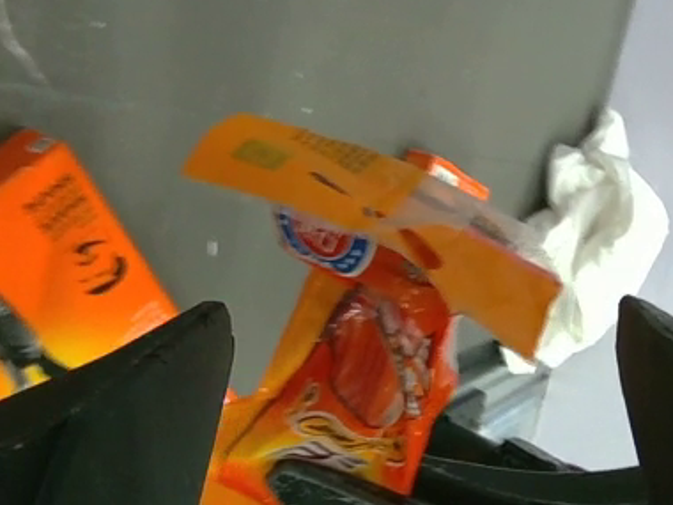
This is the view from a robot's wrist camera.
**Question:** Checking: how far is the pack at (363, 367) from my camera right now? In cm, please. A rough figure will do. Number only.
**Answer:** 17

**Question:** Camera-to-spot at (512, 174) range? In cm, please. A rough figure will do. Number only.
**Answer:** 61

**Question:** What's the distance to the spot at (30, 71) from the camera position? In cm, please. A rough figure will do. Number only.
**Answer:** 26

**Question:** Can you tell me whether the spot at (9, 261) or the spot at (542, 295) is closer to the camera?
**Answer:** spot at (542, 295)

